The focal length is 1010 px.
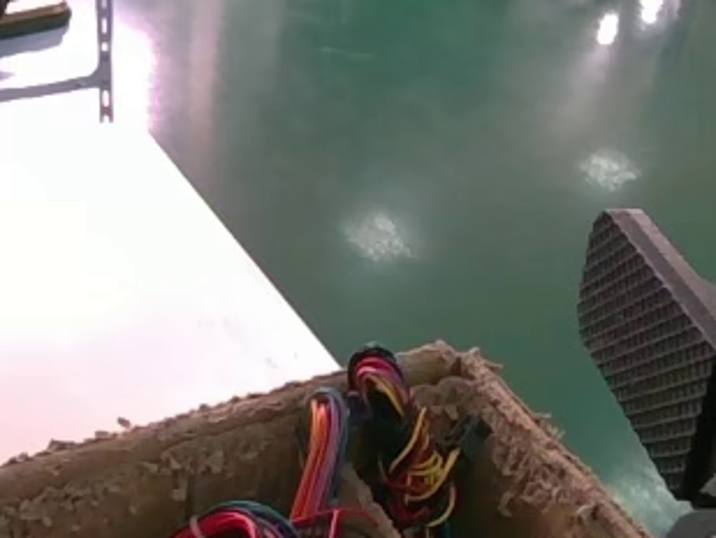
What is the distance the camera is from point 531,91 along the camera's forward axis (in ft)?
8.281

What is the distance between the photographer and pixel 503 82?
2552 millimetres

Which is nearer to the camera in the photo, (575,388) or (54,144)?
(54,144)

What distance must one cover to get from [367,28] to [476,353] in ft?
7.577

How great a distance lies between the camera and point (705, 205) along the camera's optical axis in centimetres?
223.5

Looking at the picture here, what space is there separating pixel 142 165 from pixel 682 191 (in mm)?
1490

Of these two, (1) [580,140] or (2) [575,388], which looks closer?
(2) [575,388]

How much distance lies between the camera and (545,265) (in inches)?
79.10

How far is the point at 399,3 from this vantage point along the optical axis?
2848 mm

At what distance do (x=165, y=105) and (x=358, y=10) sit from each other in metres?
0.728

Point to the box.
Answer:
[123,499]

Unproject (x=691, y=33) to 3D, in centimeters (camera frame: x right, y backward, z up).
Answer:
(88.7, -286.6, 64.3)

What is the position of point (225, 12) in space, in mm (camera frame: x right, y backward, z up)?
(-363, -2718, 705)

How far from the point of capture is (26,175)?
3.443 feet

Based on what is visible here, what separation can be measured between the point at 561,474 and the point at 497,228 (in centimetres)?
163.5

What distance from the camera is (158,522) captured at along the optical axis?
45.2cm

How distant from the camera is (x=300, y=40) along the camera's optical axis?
262.2 cm

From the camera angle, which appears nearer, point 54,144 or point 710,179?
point 54,144
